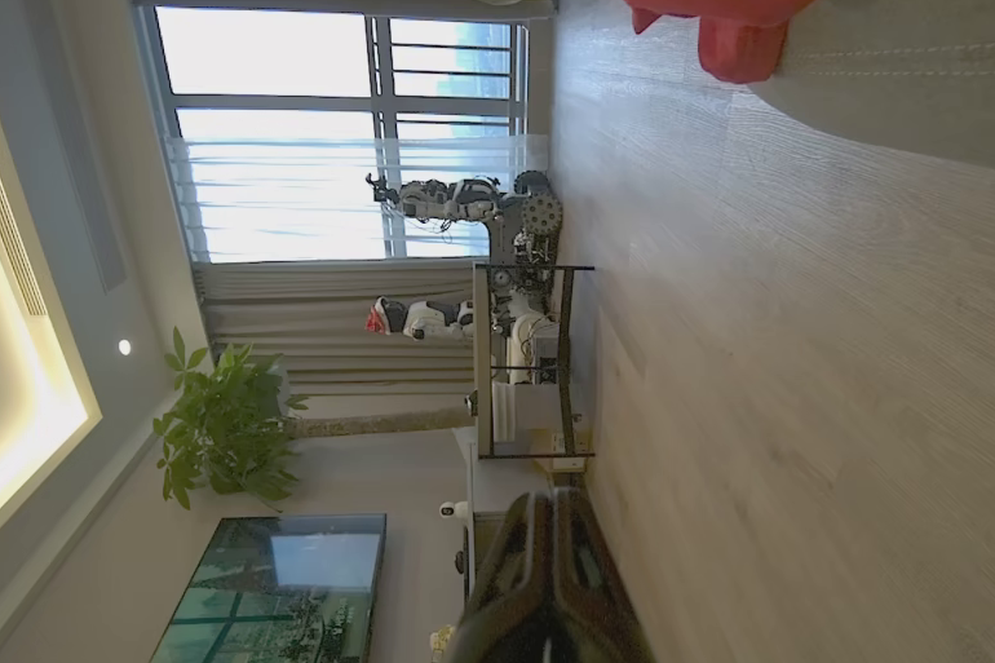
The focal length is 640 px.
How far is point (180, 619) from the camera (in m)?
2.63
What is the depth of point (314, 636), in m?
2.48
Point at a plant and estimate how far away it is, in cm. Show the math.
Position in the image: (221, 431)
Opposite edges: (162, 416), (288, 428)
Size in pixels = √((288 − 162)² + (428 − 416)²) = 127 px
True size ≈ 68.0 cm
Depth = focal length × true size ÷ size in pixels = 640 × 68.0 ÷ 127 = 342.7 cm
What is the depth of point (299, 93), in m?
3.52
